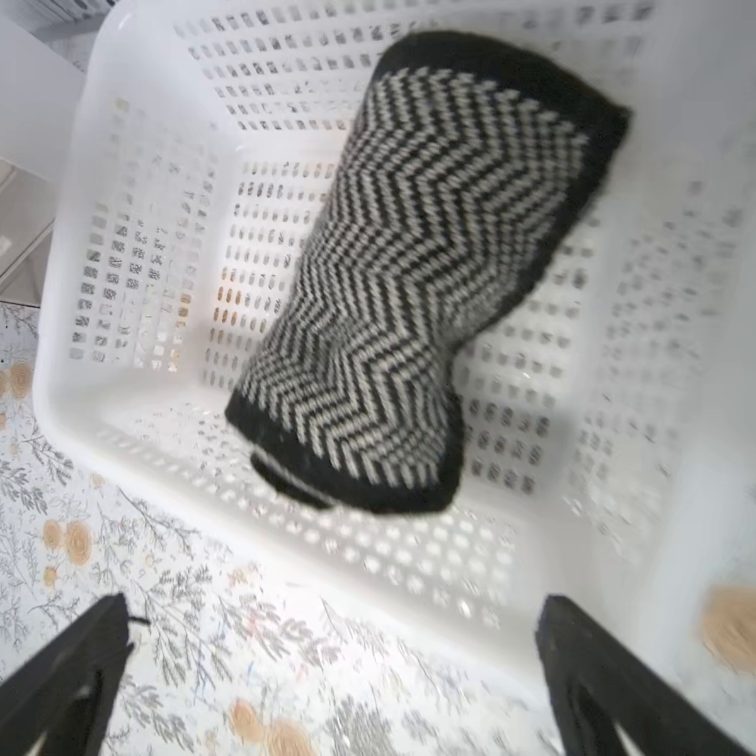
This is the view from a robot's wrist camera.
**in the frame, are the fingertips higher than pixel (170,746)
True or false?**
True.

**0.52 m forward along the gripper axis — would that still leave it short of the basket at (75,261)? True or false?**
False

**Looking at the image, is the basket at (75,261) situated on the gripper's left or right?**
Pretty sure it's left.

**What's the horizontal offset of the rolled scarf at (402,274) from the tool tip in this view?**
0.03 m right to line up with the rolled scarf at (402,274).

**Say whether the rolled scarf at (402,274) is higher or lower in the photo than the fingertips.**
The rolled scarf at (402,274) is higher in the photo.

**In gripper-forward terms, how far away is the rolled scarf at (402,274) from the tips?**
0.12 m from the fingertips.

